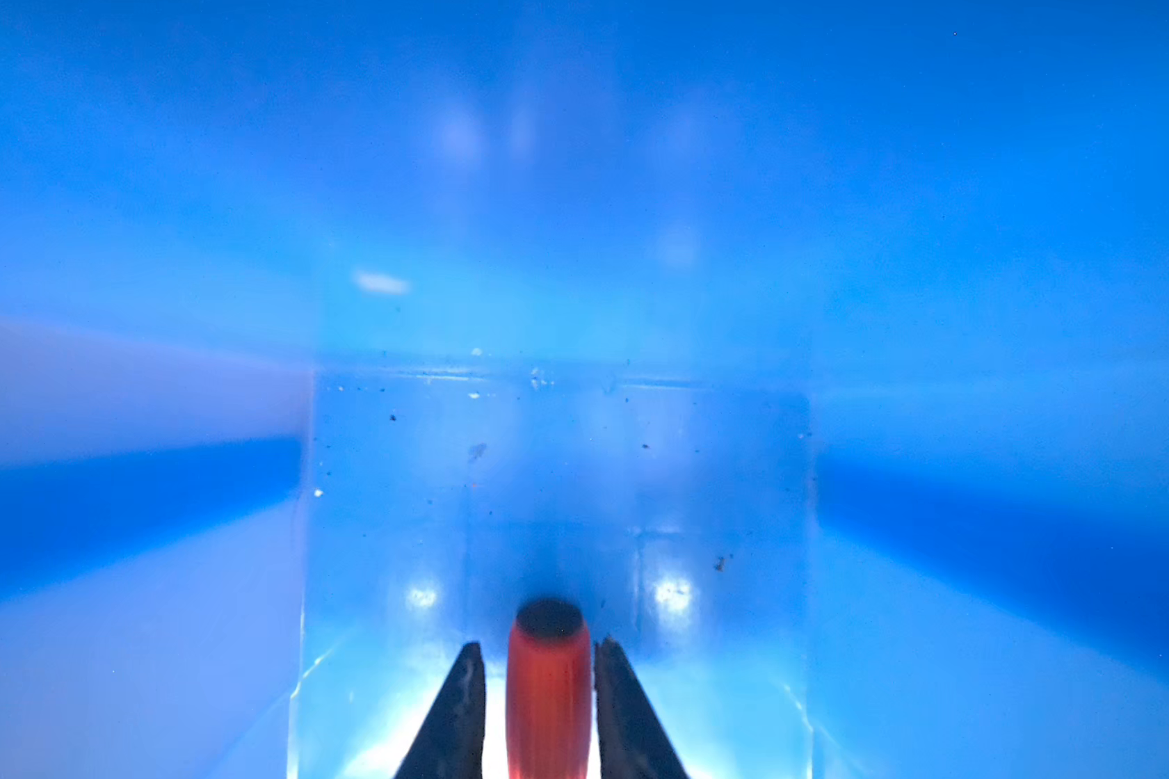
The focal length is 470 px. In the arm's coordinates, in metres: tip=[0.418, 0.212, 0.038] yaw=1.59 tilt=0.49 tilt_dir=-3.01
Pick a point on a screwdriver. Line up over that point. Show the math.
Screwdriver: at (548, 713)
Spot straight below the gripper: (538, 652)
Error right in the picture ≈ 0.003 m
Error up in the picture ≈ -0.011 m
Picture right, in the arm's axes = (cos(yaw), sin(yaw)) = (cos(1.59), sin(1.59)) = (-0.019, 1.000)
Picture up, in the arm's axes = (-sin(yaw), cos(yaw)) = (-1.000, -0.019)
Move = error right × picture right + error up × picture up = 0.003 × (-0.019, 1.000) + (-0.011) × (-1.000, -0.019) = (0.011, 0.003) m
Target = tip + move = (0.418, 0.212) + (0.011, 0.003) = (0.429, 0.215) m
Length of the move = √(0.011² + 0.003²) = 0.011 m
Lined up to begin with (within 0.02 m)? 0.011 < 0.02, so yes
